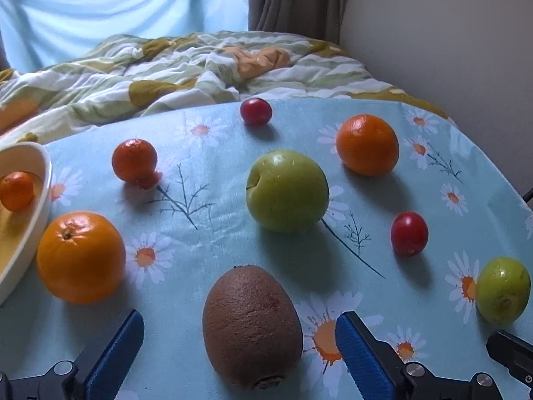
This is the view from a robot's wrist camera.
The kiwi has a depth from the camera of 117 mm.
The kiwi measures 48 mm across.
